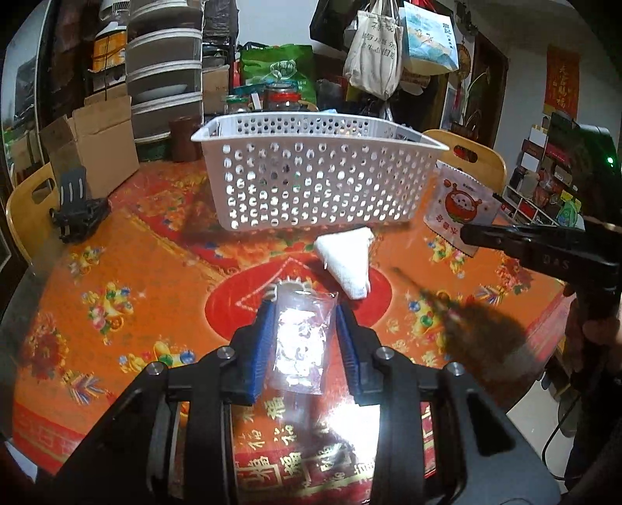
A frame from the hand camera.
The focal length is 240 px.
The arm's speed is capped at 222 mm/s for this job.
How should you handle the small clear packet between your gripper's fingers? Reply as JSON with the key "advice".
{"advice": "Grip it gently by its sides so the thin plastic isn't crushed or torn."}

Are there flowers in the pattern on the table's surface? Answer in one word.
Yes

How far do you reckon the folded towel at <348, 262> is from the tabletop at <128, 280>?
23 cm

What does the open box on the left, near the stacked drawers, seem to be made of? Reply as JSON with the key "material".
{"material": "cardboard"}

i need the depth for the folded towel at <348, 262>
22 cm

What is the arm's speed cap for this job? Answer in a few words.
222 mm/s

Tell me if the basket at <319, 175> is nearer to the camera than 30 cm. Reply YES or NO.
YES

